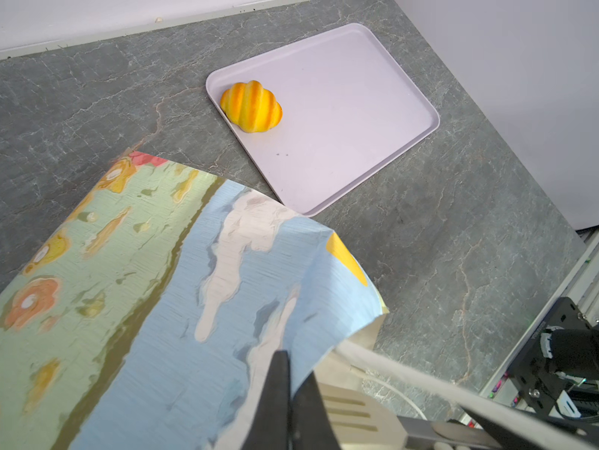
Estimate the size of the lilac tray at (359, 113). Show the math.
Physical size: about 27.3 cm
Edges: (282, 47), (371, 175)
Size in the image = sqrt((371 - 282)^2 + (175 - 47)^2) = 156 px
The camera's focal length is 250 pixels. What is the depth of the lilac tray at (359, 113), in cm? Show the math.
Distance from the camera = focal length * physical size / size in the image = 250 * 27.3 / 156 = 43.8 cm
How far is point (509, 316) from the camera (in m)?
0.409
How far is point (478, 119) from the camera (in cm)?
54.7
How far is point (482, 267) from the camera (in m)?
0.426
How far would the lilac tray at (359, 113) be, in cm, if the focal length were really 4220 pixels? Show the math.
Distance from the camera = focal length * physical size / size in the image = 4220 * 27.3 / 156 = 738.5 cm
